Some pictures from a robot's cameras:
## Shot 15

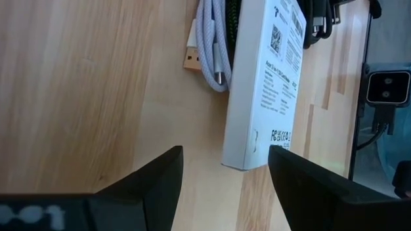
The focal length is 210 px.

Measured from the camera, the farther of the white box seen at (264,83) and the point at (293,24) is the point at (293,24).
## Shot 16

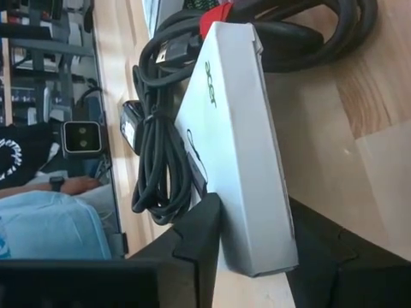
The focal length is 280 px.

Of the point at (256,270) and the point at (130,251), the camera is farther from the point at (130,251).
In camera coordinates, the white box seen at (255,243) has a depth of 3.0 in.
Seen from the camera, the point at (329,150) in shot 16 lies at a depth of 4.4 in.
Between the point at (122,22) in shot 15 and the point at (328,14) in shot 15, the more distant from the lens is the point at (328,14) in shot 15.
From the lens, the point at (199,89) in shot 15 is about 5.2 in away.
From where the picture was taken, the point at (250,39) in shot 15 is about 4.4 in away.
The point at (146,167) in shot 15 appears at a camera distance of 3.1 in.
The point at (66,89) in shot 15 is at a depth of 3.5 in.
